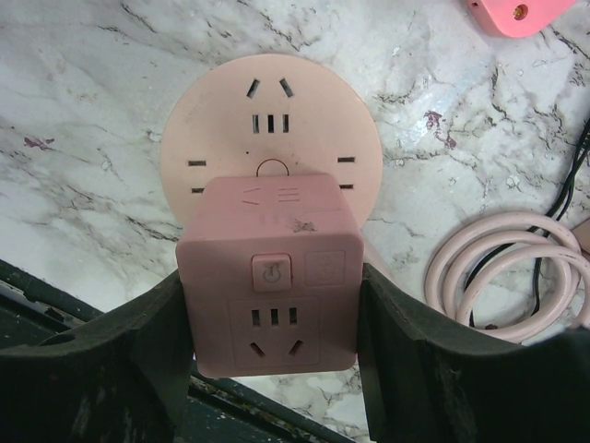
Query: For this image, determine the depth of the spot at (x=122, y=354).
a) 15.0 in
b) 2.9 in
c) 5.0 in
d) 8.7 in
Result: b
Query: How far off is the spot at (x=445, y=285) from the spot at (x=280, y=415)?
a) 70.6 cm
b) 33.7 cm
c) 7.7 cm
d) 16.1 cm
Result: d
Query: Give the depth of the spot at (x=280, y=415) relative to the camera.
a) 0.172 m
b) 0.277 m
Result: b
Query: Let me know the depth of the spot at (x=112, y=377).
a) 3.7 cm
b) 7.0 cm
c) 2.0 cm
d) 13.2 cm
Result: b
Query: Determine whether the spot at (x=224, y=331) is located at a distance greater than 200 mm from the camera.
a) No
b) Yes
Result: a
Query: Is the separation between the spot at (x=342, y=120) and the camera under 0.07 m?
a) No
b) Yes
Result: a
